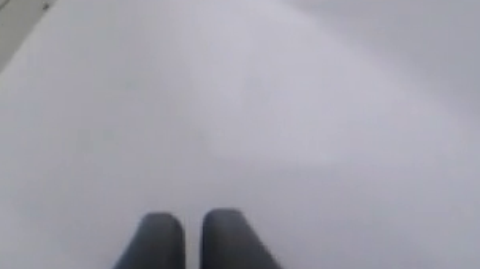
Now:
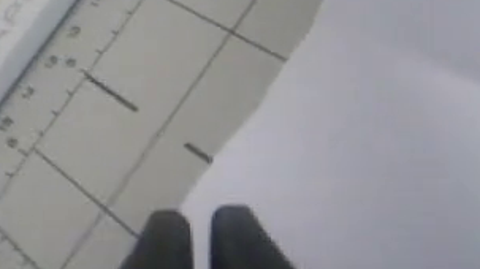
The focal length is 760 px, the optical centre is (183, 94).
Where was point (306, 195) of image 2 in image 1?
out of view
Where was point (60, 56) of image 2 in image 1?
out of view
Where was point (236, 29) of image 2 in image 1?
out of view
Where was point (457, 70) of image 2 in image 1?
[148, 132]
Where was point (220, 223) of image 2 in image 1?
on the gripper
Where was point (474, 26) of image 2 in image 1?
[170, 90]
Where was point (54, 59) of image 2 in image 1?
out of view
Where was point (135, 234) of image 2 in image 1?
out of view
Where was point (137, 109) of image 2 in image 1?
out of view
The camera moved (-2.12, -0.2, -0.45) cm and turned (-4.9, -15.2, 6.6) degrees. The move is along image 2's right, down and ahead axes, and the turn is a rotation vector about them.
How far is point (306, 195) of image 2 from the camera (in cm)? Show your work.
Match in image 1: out of view, so can't triangulate
Depth by eye ≈ 15.4 cm
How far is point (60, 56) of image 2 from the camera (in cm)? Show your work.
Match in image 1: out of view, so can't triangulate
Depth by eye ≈ 20.3 cm
